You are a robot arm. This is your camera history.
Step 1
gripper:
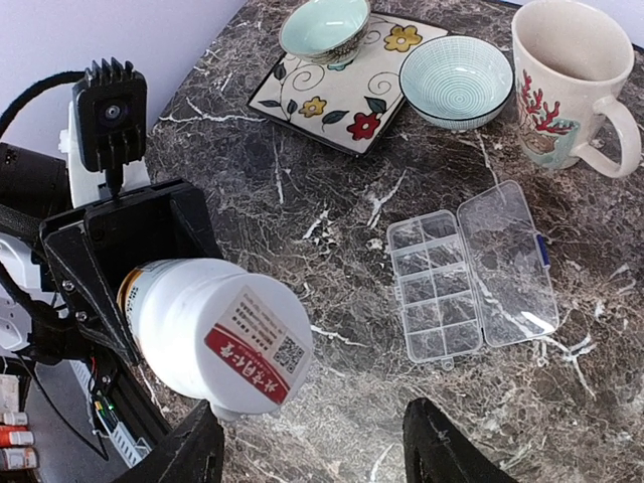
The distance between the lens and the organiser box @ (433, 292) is 29.4 centimetres.
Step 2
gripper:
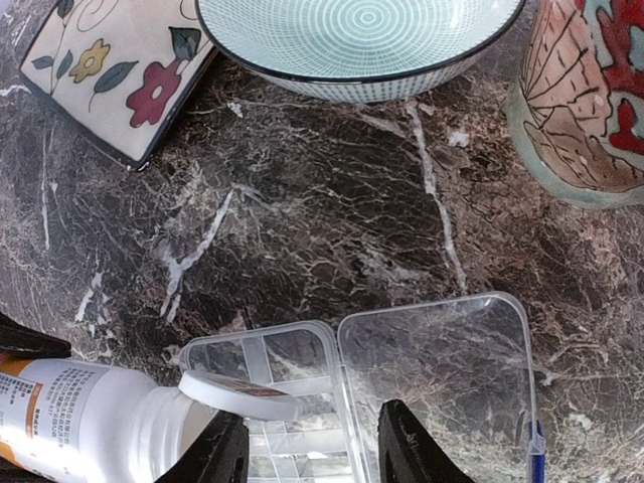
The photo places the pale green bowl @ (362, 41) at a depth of 12.7 centimetres.
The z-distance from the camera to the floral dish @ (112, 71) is 16.3 centimetres.
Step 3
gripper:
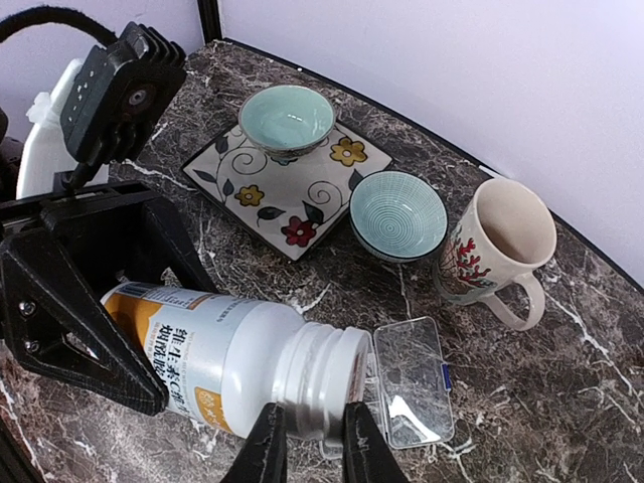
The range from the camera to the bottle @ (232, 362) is 9.3 centimetres.
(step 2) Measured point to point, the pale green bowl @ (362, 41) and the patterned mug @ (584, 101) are 9.4 centimetres apart.
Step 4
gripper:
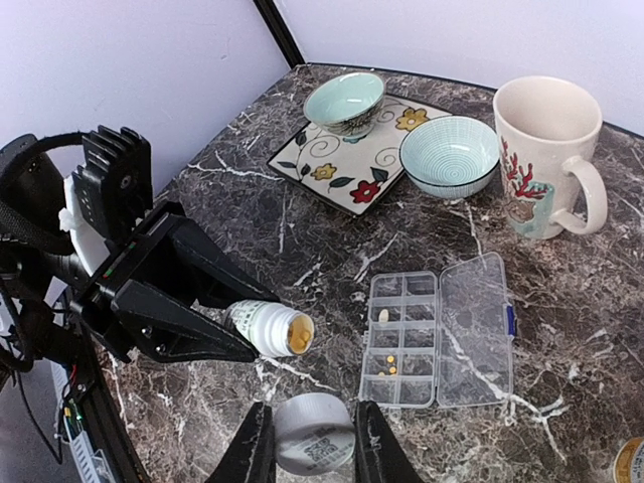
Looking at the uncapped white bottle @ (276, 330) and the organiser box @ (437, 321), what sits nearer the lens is the uncapped white bottle.
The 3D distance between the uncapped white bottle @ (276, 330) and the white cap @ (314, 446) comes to 8.1 centimetres.
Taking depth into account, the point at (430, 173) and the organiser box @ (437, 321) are 17.0 centimetres apart.
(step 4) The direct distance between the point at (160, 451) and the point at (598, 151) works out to 64.2 centimetres.
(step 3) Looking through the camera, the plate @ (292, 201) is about 41.9 centimetres away.
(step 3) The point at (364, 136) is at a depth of 46.3 centimetres.
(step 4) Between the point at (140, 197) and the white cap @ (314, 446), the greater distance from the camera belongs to the point at (140, 197).
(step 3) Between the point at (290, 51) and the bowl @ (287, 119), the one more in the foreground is the bowl @ (287, 119).
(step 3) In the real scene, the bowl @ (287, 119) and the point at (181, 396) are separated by 39.9 centimetres, point to point.
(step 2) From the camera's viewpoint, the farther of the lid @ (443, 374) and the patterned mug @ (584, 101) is the lid.
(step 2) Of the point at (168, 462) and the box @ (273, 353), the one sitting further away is the box @ (273, 353).
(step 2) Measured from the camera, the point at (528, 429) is 11.2 centimetres away.
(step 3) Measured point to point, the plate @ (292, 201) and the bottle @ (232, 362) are 33.7 centimetres apart.
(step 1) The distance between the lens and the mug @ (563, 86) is 16.5 centimetres.
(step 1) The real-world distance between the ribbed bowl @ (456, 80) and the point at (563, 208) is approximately 17.0 centimetres.
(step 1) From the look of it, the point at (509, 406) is 23.7 centimetres from the camera.
